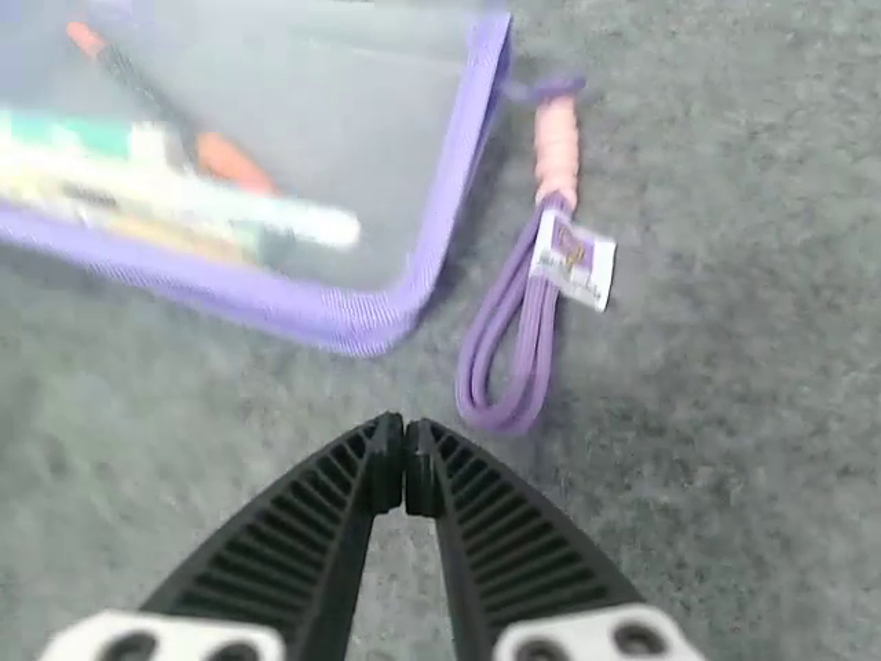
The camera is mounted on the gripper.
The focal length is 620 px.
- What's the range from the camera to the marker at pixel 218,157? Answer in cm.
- 24.2cm
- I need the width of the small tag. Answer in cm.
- 2.9cm
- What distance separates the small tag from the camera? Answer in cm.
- 21.3cm
